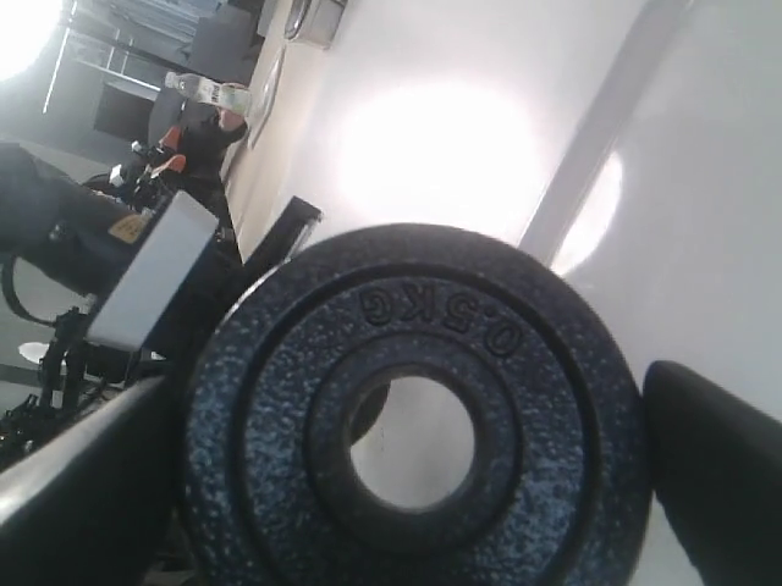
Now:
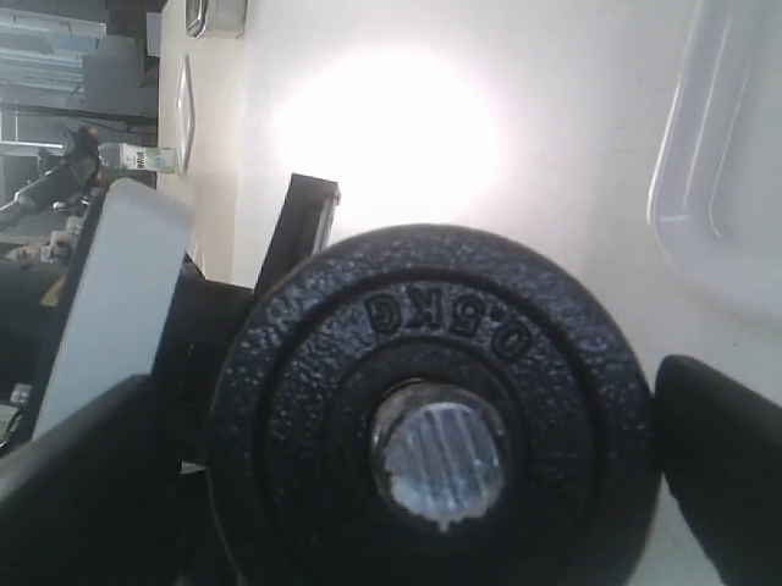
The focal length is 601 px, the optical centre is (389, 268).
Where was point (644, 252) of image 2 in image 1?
hidden
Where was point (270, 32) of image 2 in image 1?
[348, 55]
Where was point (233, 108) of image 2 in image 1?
[303, 107]
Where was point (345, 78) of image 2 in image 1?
[383, 115]
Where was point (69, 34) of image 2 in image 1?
out of view
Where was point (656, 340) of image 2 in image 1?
hidden
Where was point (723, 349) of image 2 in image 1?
hidden
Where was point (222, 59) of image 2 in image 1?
[309, 62]
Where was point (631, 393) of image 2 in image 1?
on the gripper
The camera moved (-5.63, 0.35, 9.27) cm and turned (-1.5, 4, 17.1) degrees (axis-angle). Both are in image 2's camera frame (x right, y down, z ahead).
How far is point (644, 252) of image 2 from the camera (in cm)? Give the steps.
Same point in image 1: hidden, so can't triangulate
Estimated depth ≈ 23.0 cm
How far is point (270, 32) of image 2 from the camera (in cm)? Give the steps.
Same point in image 1: (348, 55)
Lens distortion: small
Without the rotation = (348, 55) rotated by (1.5, -4, -17.1) degrees = (241, 63)
Disparity in y = 63 − 32 = 31 px
Pixels from centre = 63 − 268 = -205 px
Depth = (focal length × move down − pixels from centre × move ahead) ÷ disparity = (601 × 0.35 − (-205) × 9.27) ÷ 31 = (210.35 − (-1900.35)) ÷ 31 = 2110.7 ÷ 31 = 68.1 cm
